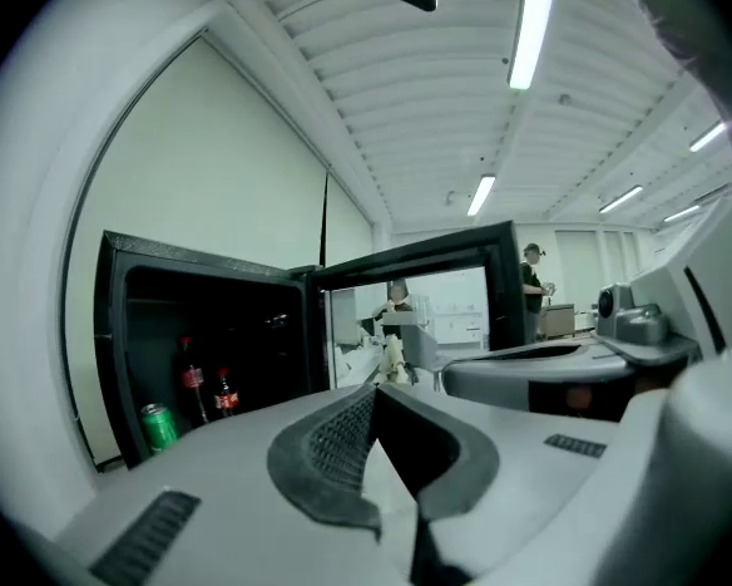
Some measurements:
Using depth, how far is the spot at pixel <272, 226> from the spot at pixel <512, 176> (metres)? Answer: Close to 3.719m.
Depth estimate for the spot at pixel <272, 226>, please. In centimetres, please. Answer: Roughly 124.8cm.
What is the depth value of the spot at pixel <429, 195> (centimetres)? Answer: That's 322.2cm.
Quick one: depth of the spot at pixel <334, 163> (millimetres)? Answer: Somewhere near 1983mm.
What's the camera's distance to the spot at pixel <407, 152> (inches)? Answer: Close to 85.9in.
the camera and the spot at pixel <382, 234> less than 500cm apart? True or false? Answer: true
